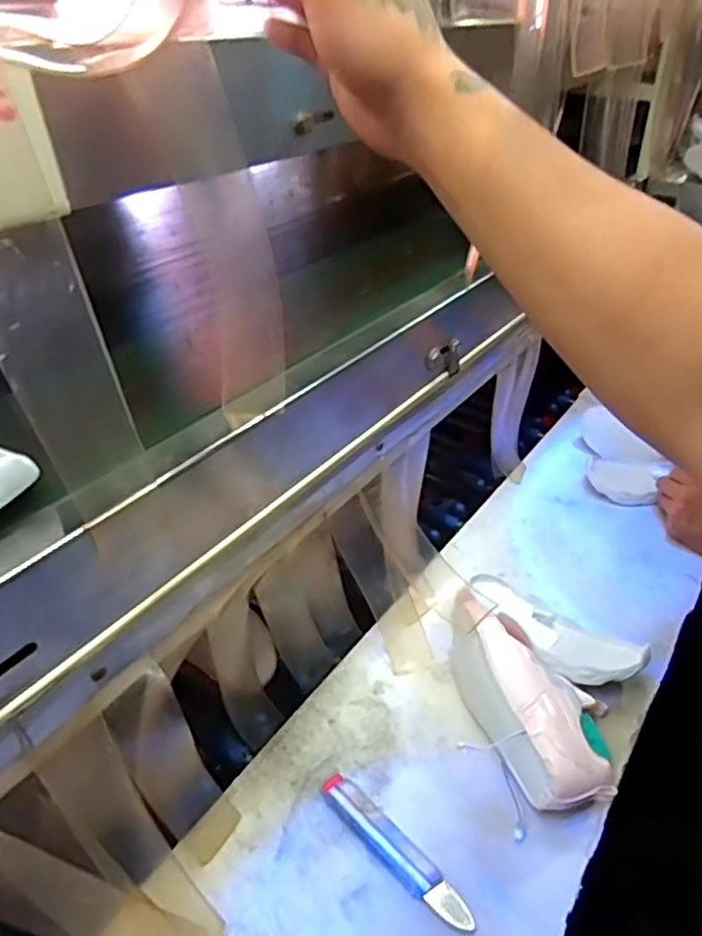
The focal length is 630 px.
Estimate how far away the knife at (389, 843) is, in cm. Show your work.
Edges: (326, 780), (474, 931)
Actual span parallel to the image plane ≈ 17.6 cm
Span in the image = sqrt((474 - 326)^2 + (931 - 780)^2) = 211 px
Depth = focal length * actual span / span in the image = 630 * 17.6 / 211 = 52.5 cm
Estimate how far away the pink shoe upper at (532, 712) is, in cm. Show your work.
Edges: (456, 594), (593, 801)
Actual span parallel to the image plane ≈ 23.9 cm
Span in the image = sqrt((593 - 456)^2 + (801 - 594)^2) = 248 px
Depth = focal length * actual span / span in the image = 630 * 23.9 / 248 = 60.7 cm
